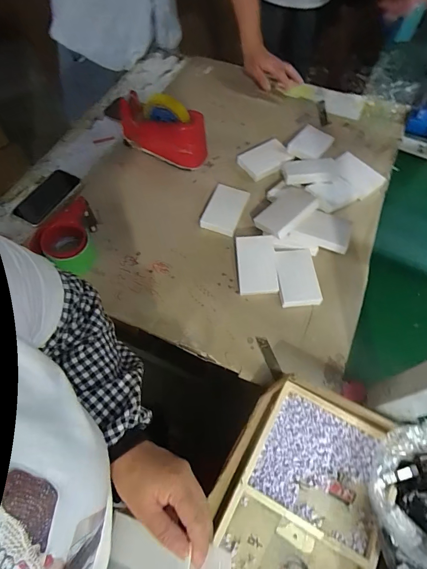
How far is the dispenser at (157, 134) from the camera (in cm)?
79.6
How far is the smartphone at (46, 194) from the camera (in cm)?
77.5
